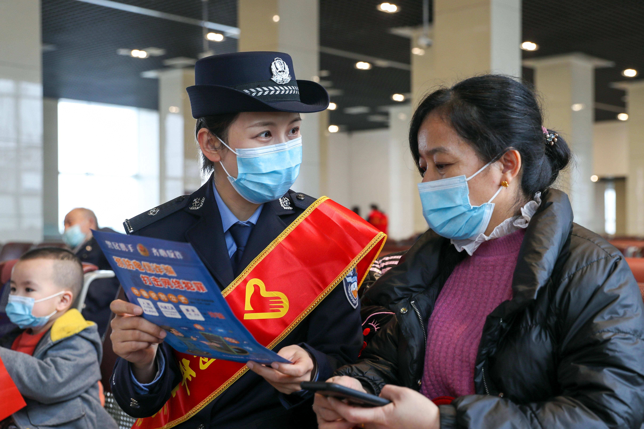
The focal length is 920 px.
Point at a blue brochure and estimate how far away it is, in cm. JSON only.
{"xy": [181, 298], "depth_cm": 116.8}
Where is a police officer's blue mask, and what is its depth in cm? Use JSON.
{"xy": [266, 170], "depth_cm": 143.3}
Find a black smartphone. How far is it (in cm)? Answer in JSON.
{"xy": [344, 393], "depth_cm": 116.1}
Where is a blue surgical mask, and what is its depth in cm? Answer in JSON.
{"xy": [454, 208], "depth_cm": 140.0}
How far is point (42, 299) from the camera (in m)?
1.813
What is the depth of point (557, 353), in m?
1.254
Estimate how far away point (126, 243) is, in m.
1.166
